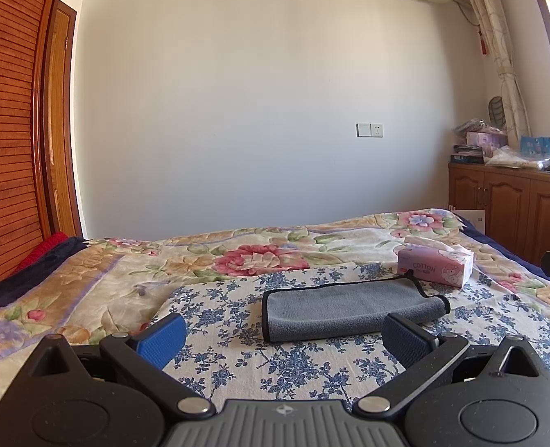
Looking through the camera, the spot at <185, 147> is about 5.8 feet away.
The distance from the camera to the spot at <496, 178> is 4.4 feet.
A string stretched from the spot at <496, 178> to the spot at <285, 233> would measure 4.1 feet.
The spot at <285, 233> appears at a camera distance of 3.5 feet.
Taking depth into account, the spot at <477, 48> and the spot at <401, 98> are 2.9 feet apart.
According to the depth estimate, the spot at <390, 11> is 5.2 feet from the camera.
